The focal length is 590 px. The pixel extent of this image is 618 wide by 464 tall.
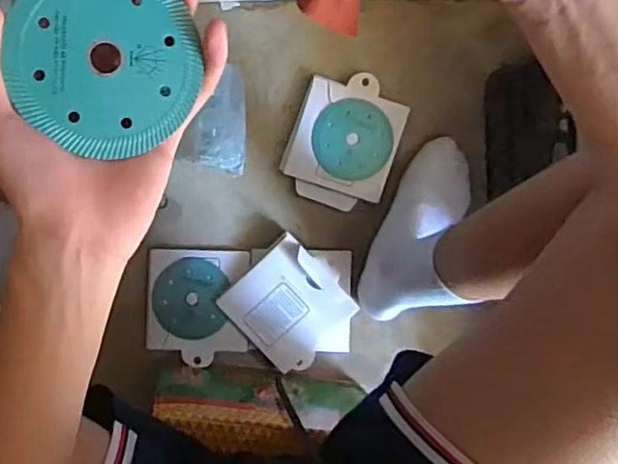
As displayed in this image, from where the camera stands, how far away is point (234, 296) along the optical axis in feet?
2.537

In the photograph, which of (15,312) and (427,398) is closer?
(15,312)

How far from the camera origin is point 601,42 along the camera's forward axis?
0.910 ft

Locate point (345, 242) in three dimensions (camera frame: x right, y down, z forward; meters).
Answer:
(0.039, 0.012, 0.805)

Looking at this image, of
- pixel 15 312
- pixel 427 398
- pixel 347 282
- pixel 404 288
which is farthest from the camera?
pixel 347 282

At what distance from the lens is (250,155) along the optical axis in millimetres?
762

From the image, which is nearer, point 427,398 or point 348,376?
point 427,398

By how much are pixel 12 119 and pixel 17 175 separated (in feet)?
0.093

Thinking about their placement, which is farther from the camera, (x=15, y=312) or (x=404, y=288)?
(x=404, y=288)

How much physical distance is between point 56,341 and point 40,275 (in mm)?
35

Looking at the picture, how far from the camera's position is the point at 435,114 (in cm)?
83.6

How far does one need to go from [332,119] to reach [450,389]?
405mm

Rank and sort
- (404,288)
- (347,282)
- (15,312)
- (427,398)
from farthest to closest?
1. (347,282)
2. (404,288)
3. (427,398)
4. (15,312)

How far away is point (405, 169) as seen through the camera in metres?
0.809

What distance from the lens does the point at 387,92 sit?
0.808m

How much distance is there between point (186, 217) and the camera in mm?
749

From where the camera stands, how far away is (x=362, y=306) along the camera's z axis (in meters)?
0.790

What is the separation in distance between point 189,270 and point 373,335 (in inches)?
10.19

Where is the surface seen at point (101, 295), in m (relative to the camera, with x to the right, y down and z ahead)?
(-0.108, 0.033, 0.293)

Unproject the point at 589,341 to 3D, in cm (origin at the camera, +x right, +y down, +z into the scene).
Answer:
(15.2, 6.0, 38.5)

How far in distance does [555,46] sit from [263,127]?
1.673ft

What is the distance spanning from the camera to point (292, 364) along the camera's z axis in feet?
2.601
